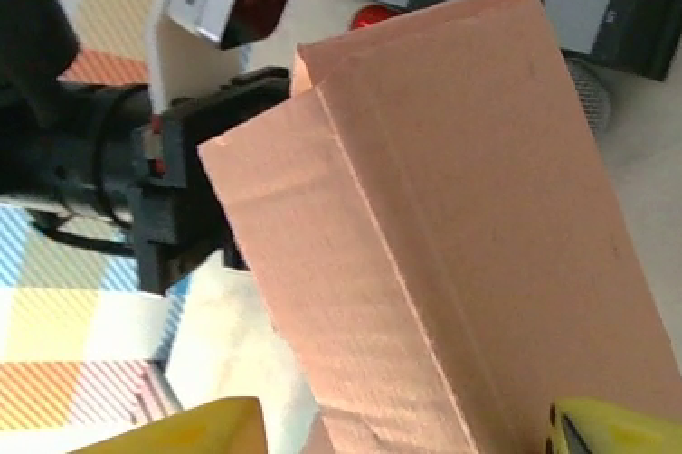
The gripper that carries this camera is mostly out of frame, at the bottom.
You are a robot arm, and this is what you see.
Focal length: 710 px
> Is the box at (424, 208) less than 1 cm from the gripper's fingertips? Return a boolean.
False
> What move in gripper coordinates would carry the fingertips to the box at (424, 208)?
0.2 cm to the right, 2.6 cm up, 1.3 cm forward
